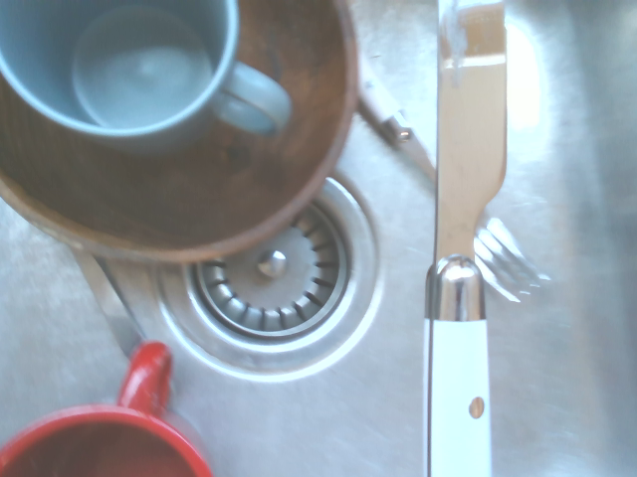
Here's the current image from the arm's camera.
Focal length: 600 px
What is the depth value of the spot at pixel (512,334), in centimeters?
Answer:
32.4 cm
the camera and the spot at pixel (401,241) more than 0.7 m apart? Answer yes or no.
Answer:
No
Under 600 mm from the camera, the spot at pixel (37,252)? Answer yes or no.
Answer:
Yes
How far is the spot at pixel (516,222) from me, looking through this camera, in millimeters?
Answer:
328 mm
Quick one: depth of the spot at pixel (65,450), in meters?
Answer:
0.292 m
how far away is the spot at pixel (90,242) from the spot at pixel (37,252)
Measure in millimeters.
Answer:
61 mm
